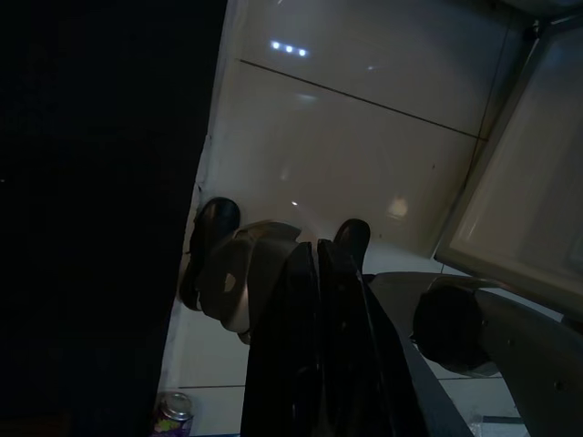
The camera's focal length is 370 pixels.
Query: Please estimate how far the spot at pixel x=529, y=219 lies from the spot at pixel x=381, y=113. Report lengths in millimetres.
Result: about 309mm
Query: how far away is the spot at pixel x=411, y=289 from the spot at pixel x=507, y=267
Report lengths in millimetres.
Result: about 326mm
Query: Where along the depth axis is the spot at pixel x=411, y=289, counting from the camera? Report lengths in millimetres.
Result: about 407mm
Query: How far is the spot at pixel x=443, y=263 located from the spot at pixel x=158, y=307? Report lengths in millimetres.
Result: about 558mm
